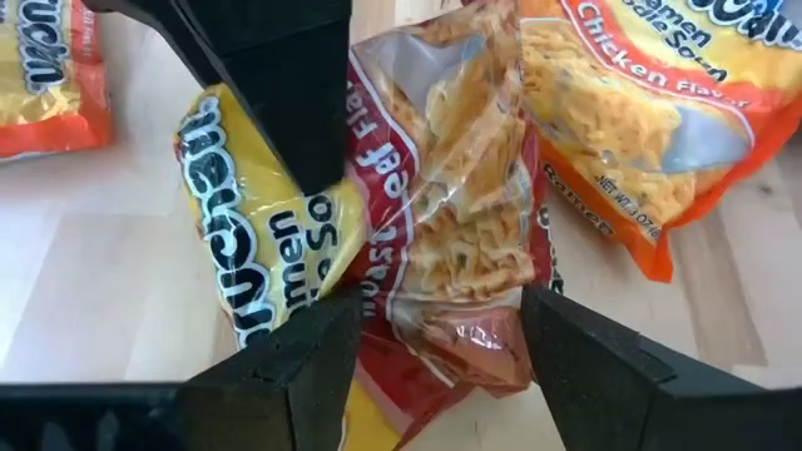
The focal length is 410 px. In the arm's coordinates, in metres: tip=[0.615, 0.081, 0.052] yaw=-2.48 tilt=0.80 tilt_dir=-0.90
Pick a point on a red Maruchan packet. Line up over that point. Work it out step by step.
Red Maruchan packet: pixel (424, 231)
Where the gripper would land: (441, 300)
Error right in the image ≈ -0.004 m
Error up in the image ≈ 0.012 m
Image right, in the arm's axes = (cos(yaw), sin(yaw)) = (cos(-2.48), sin(-2.48)) = (-0.789, -0.614)
Image up, in the arm's axes = (-sin(yaw), cos(yaw)) = (0.614, -0.789)
Move = error right × image right + error up × image up = -0.004 × (-0.789, -0.614) + 0.012 × (0.614, -0.789) = (0.011, -0.007) m
Target = tip + move = (0.615, 0.081) + (0.011, -0.007) = (0.626, 0.074) m
Length of the move = √(0.011² + (-0.007)²) = 0.013 m
Already lined up (within 0.02 m)? 0.013 < 0.02, so yes
